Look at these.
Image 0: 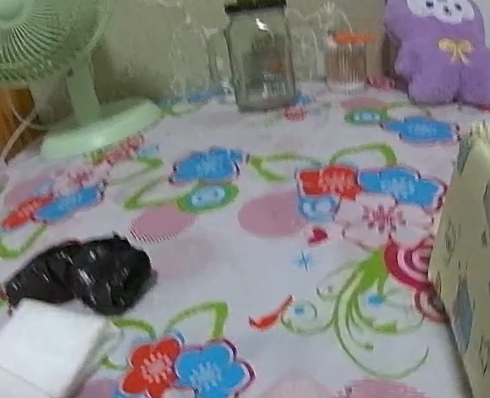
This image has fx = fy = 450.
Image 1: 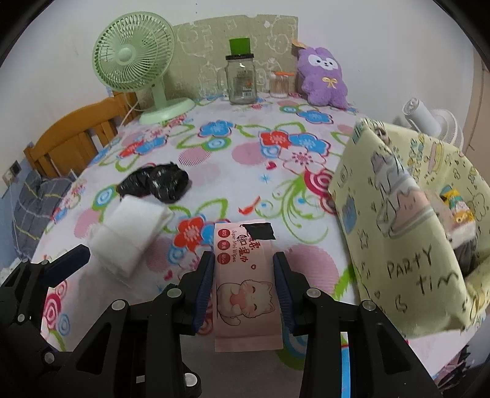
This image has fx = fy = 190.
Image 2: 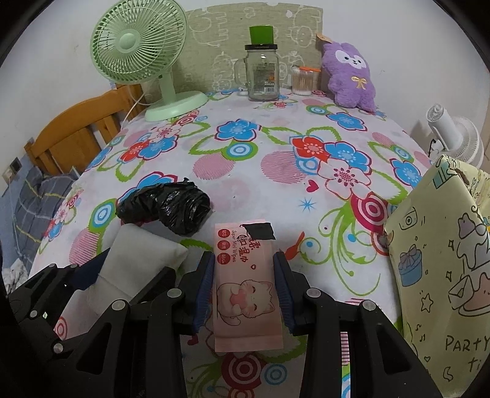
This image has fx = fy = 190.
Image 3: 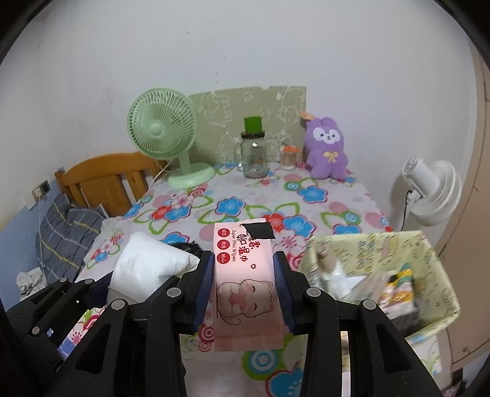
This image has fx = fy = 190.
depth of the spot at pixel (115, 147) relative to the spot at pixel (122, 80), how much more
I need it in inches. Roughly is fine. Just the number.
7

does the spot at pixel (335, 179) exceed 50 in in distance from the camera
no

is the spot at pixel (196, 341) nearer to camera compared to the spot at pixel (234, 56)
yes

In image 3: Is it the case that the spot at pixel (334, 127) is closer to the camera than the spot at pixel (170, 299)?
no

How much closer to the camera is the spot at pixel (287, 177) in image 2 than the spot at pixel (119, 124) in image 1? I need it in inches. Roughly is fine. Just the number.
14

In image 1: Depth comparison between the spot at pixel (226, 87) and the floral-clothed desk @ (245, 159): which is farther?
spot at pixel (226, 87)

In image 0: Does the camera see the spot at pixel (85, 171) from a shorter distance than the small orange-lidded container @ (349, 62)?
yes

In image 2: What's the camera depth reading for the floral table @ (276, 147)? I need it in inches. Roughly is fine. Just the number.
10

